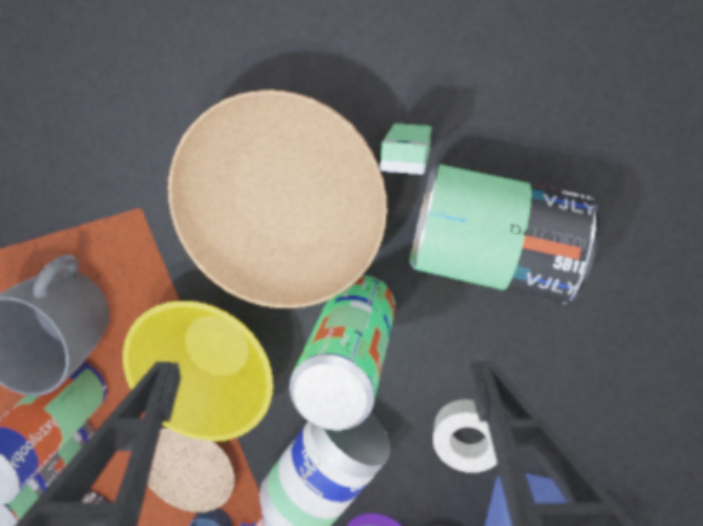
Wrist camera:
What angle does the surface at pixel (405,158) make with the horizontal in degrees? 0 deg
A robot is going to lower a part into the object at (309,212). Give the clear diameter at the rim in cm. 15.5cm
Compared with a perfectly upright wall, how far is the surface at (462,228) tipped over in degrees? 75 deg
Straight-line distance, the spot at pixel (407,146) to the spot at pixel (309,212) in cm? 12.1cm
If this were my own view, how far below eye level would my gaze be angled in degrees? 66 deg
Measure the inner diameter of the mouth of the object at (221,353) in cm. 11.9cm
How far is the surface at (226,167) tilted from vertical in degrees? 55 deg
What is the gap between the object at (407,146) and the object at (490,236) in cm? 0.7cm
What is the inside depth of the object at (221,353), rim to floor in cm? 4.5cm
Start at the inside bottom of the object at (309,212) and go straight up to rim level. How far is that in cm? 4.5cm
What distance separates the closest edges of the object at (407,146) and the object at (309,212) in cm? 0.5cm
